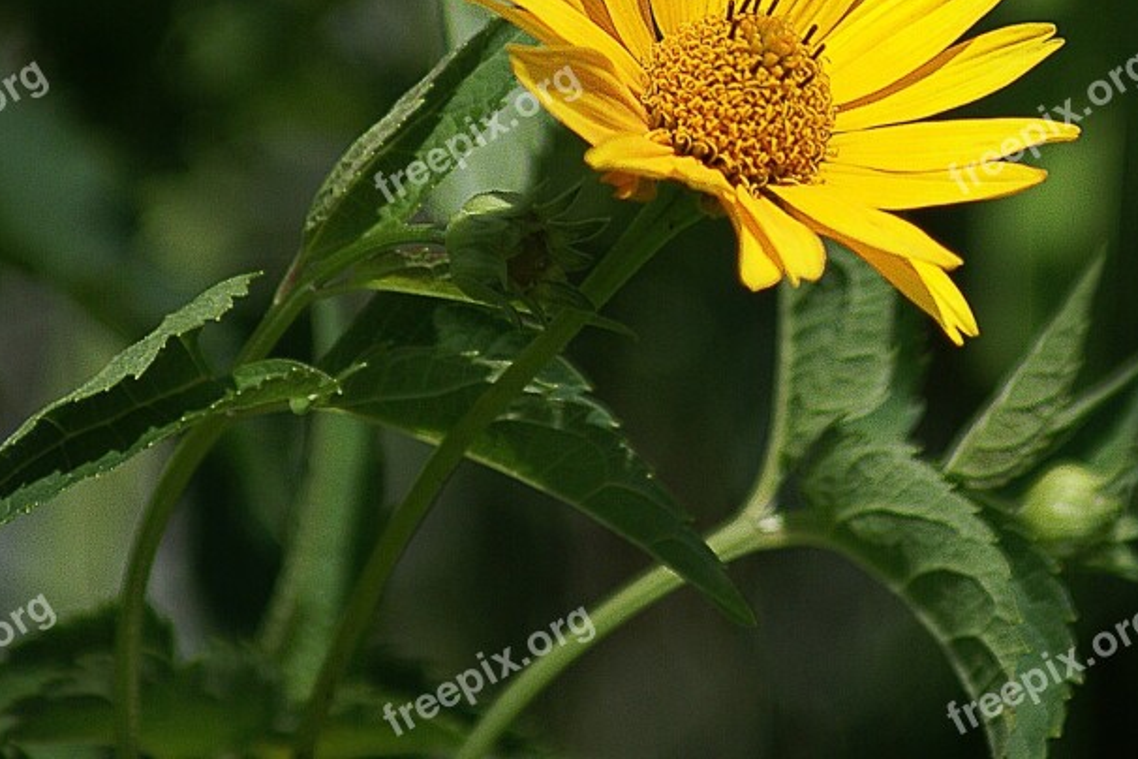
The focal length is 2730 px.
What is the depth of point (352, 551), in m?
0.32
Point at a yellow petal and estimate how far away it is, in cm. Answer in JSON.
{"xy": [945, 141], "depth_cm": 27.0}
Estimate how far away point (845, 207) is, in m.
0.26
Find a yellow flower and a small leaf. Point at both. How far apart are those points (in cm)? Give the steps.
Yellow flower: at (765, 49), depth ≈ 27.4 cm
Small leaf: at (530, 436), depth ≈ 26.0 cm
Gap across the image ≈ 4.4 cm
Depth gap = 27.4 - 26.0 = 1.4 cm
Total distance = sqrt(gap across the image^2 + depth gap^2) = sqrt(4.4^2 + 1.4^2) = 4.6 cm
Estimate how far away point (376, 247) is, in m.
0.26
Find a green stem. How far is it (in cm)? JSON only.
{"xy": [468, 431], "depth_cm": 25.2}
